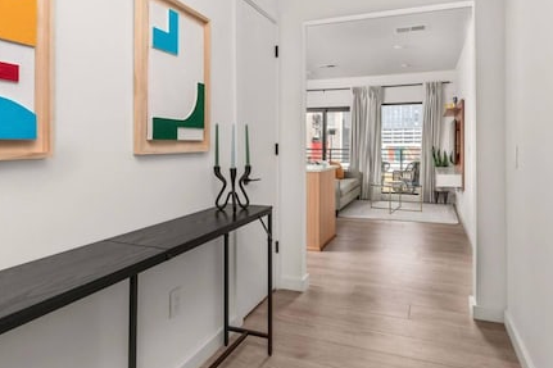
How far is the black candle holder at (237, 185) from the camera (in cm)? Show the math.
Opposite edges: (235, 167), (235, 211)
Physical size ~ 23.5 cm
Apparent size = 211 - 167 = 44 px
Focal length ~ 390 px
Distance = focal length * physical size / apparent size = 390 * 23.5 / 44 = 208.3 cm
